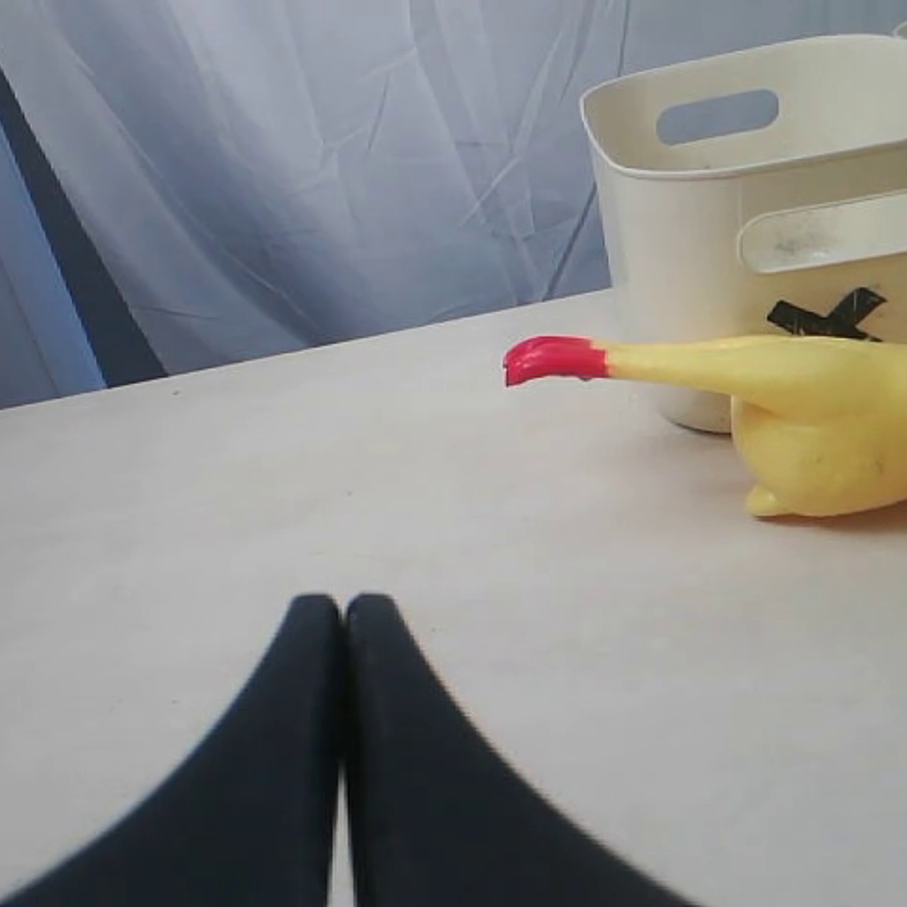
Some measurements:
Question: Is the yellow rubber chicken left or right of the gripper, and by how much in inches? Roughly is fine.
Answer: right: 8 inches

